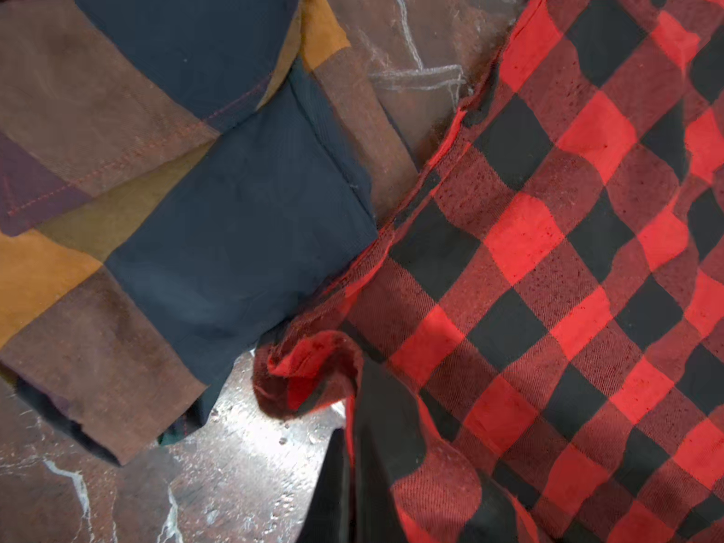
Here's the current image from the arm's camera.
distance camera the spot at (109, 67)
Use mm.
Answer: Approximately 100 millimetres.
How far back from the lens is the spot at (38, 174) (mm)?
Answer: Approximately 109 millimetres.
Which is closer to the camera if you compare the spot at (604, 286) and the spot at (14, 19)?
Answer: The spot at (14, 19).
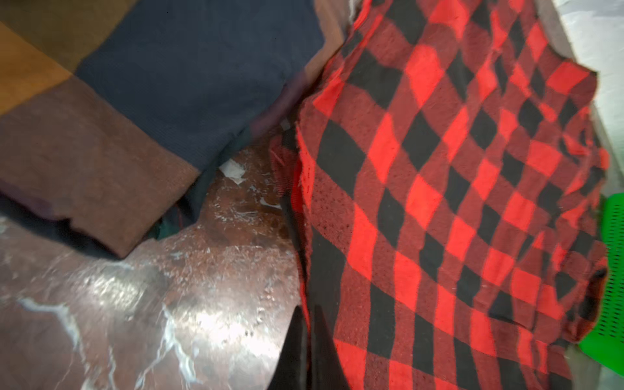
distance camera the spot at (432, 201)
Use mm.
Answer: Approximately 210 millimetres.
How far back from the lens is the spot at (58, 267) (mm)?
Answer: Approximately 116 millimetres.
Which is closer to the camera if you compare the spot at (440, 75) and the spot at (530, 176)?
Answer: The spot at (440, 75).
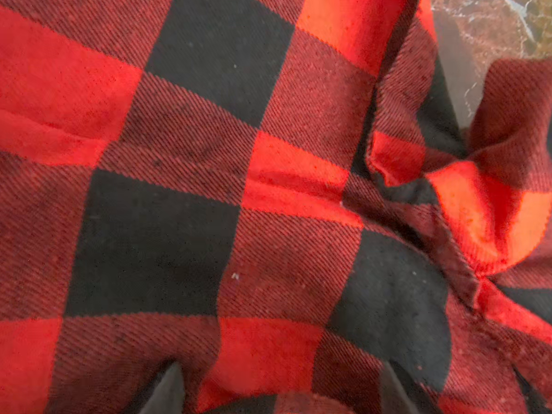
distance camera the spot at (287, 23)
Use mm.
Answer: Approximately 106 millimetres.
How far back from the lens is the spot at (372, 129) (mm)?
Answer: Approximately 111 millimetres.
Which is closer to the camera if you compare the spot at (378, 286) and the spot at (396, 10)?
Answer: The spot at (378, 286).
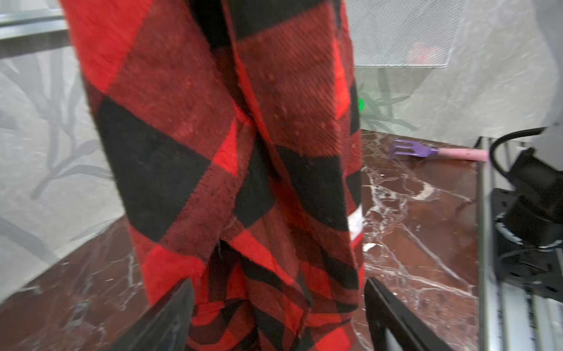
distance camera the spot at (459, 223)
Use mm.
Answer: Approximately 378 millimetres.
How far back from the lens is the spot at (427, 267) (mm)?
Answer: Approximately 328 millimetres.
Which is closer to the camera if you compare the spot at (205, 164) and the spot at (450, 65)?
Answer: The spot at (205, 164).
